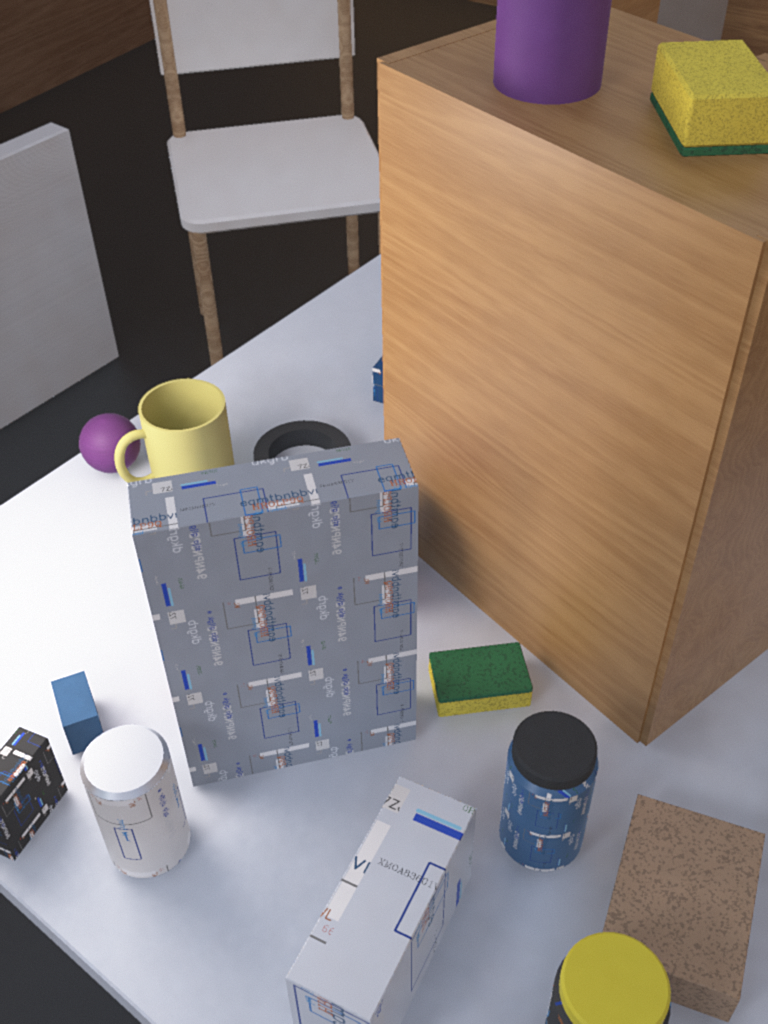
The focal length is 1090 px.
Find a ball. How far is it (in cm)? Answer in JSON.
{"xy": [106, 442], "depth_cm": 117.8}
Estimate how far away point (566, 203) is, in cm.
72.7
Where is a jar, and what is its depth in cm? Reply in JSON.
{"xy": [548, 790], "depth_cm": 78.9}
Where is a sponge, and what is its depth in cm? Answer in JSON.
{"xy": [479, 679], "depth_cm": 97.3}
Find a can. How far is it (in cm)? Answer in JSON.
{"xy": [136, 800], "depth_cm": 79.0}
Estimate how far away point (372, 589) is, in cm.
81.3
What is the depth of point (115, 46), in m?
3.94
